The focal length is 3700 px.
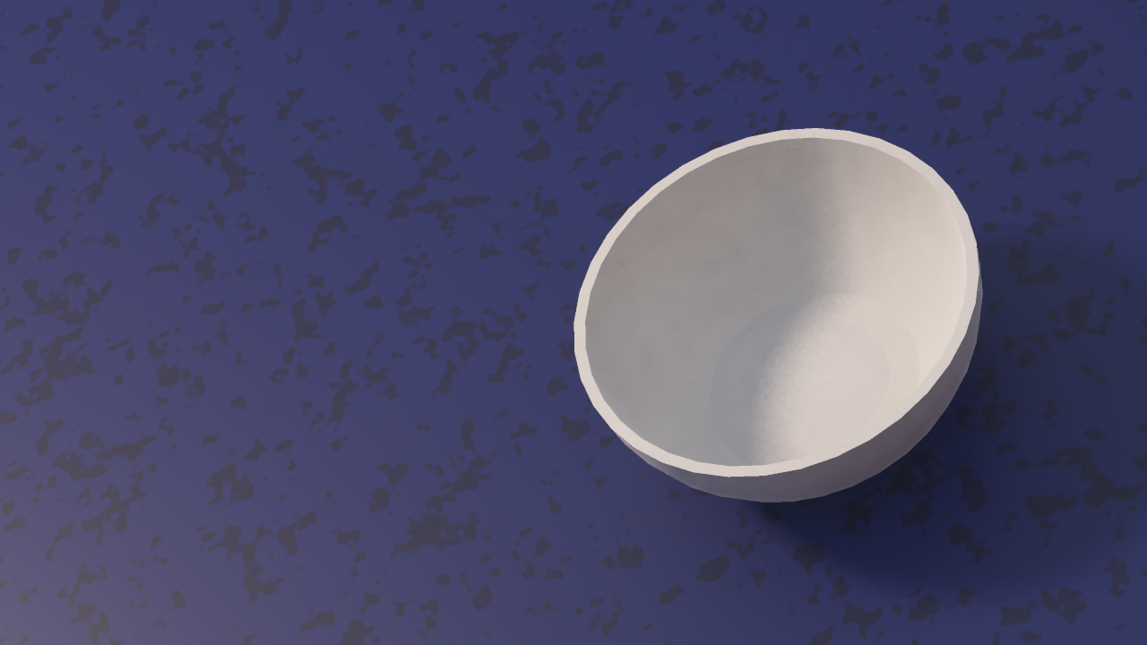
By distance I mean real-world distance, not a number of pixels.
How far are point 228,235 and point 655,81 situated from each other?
129 mm

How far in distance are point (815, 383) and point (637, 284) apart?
53 millimetres

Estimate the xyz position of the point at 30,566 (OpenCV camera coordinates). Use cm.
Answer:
(-14.8, 6.6, 100.7)

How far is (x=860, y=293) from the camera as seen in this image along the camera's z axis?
964 mm

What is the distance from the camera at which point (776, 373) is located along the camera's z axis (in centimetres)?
96.0

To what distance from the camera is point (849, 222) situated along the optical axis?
961 millimetres

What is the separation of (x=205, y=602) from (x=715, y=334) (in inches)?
6.01

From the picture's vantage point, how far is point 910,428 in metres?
0.898

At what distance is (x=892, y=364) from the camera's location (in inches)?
37.40

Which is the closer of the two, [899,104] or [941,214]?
[941,214]

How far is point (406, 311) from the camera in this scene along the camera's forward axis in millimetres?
1016

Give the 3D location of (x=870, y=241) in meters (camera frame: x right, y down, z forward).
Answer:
(0.077, -0.021, 0.960)

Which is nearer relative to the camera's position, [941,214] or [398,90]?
[941,214]

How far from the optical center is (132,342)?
1041mm

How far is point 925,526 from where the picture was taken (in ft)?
3.033

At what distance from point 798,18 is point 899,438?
17.5cm

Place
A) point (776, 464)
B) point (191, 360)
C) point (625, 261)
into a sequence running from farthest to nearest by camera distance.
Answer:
1. point (191, 360)
2. point (625, 261)
3. point (776, 464)

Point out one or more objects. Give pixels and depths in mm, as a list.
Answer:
- bowl (781,314): 969 mm
